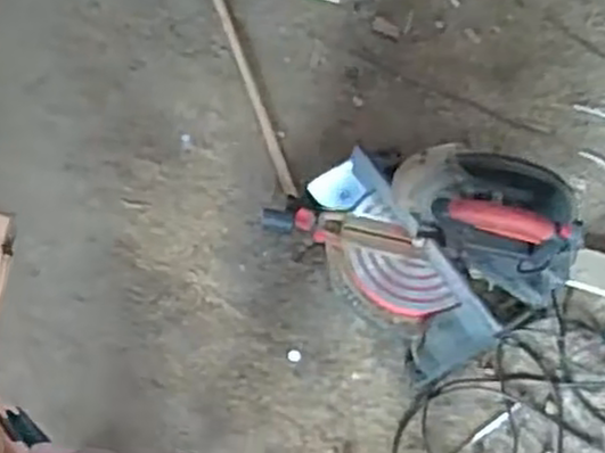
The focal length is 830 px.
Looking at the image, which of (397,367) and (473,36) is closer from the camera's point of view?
(397,367)

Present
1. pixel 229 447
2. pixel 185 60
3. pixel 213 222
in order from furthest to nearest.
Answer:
pixel 185 60 → pixel 213 222 → pixel 229 447

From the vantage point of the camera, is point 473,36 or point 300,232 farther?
point 473,36

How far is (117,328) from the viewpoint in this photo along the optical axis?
154.5 cm

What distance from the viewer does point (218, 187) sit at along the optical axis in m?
1.733

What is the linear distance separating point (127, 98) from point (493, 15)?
0.890 metres

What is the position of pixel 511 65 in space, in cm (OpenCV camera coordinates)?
(48.0, -37.3, 197.1)

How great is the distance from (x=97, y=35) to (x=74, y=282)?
25.32 inches

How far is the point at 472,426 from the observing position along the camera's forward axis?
160.3 centimetres

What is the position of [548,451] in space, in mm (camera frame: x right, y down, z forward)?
(456, 419, 1578)

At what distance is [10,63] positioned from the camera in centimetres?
183.6

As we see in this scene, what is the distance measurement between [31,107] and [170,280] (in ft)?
1.586

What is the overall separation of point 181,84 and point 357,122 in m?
0.401

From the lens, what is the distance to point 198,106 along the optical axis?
1829 millimetres

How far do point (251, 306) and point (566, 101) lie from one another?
2.867 ft

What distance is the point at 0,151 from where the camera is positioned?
170.7 centimetres

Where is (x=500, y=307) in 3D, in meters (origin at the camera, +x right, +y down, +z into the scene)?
(0.385, 0.159, 1.651)

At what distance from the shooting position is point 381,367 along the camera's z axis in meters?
1.605

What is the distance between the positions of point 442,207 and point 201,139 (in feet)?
2.239

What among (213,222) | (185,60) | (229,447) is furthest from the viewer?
(185,60)

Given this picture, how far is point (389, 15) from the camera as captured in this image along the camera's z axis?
79.17 inches

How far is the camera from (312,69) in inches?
74.46

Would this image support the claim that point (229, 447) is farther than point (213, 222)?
No
